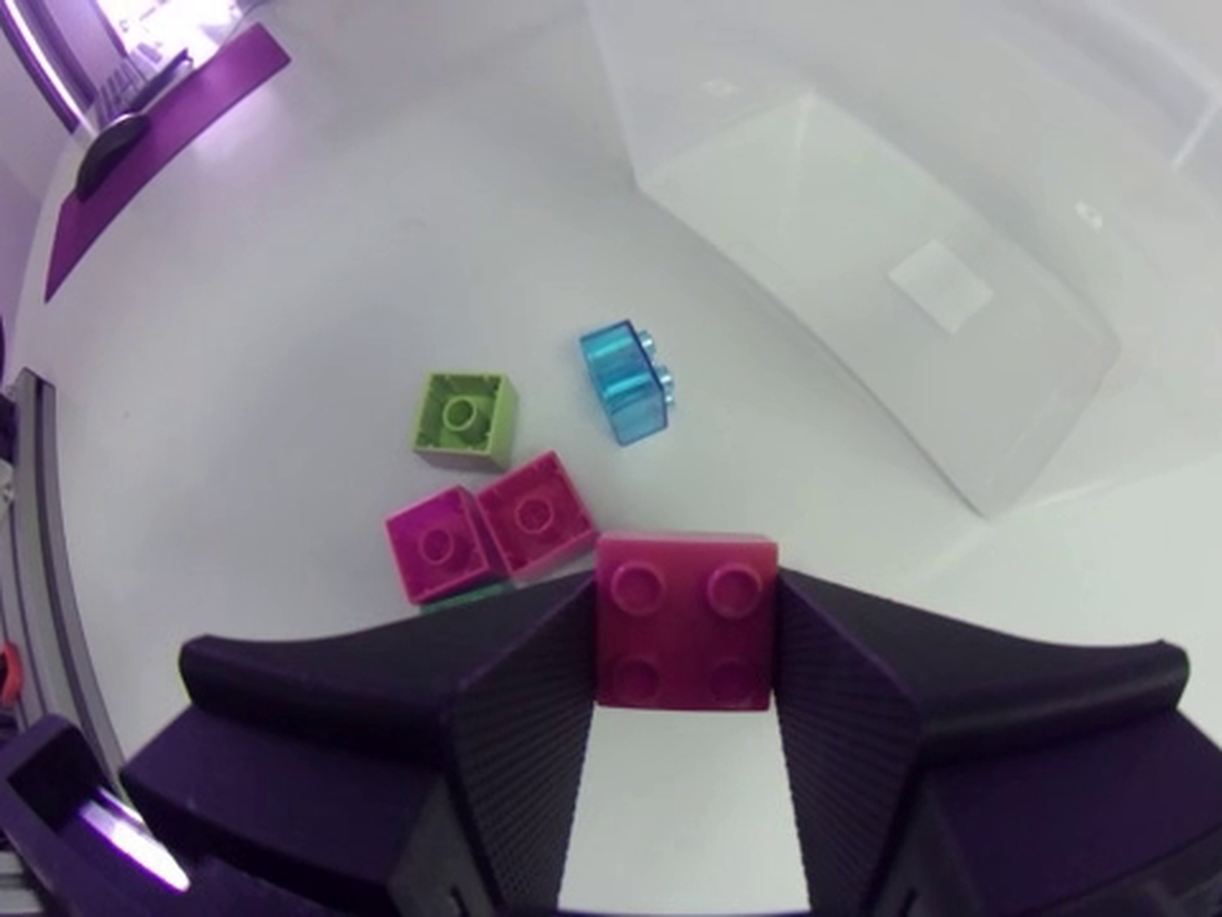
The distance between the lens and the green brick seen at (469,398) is 0.21 m.
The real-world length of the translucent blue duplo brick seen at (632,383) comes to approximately 0.04 m.
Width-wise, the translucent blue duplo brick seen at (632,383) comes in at 0.02 m.
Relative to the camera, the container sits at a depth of 0.27 m.
